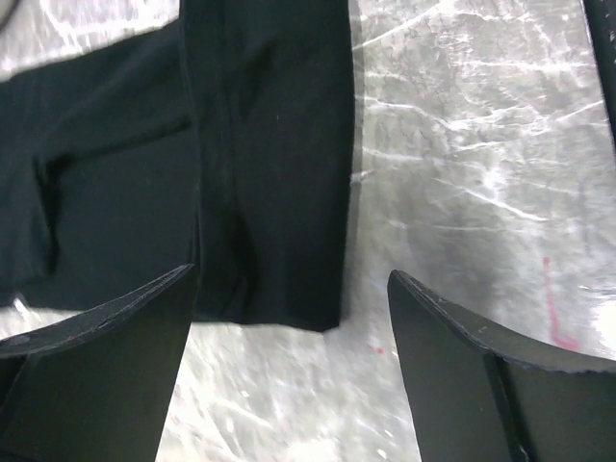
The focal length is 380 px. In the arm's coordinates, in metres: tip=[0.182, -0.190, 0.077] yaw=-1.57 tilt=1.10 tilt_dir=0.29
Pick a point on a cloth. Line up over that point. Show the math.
Cloth: at (191, 141)
Where the gripper would land: (357, 281)
Offset right in the image ≈ -0.119 m
Offset up in the image ≈ 0.098 m
Image right, in the arm's axes = (cos(yaw), sin(yaw)) = (cos(-1.57), sin(-1.57)) = (0.001, -1.000)
Image up, in the arm's axes = (-sin(yaw), cos(yaw)) = (1.000, 0.001)
Move = offset right × image right + offset up × image up = -0.119 × (0.001, -1.000) + 0.098 × (1.000, 0.001) = (0.098, 0.119) m
New position = tip + move = (0.182, -0.190) + (0.098, 0.119) = (0.280, -0.071) m
Length of the move = √(0.098² + 0.119²) = 0.154 m
Already lined up (within 0.02 m)? 0.154 ≥ 0.02, so no
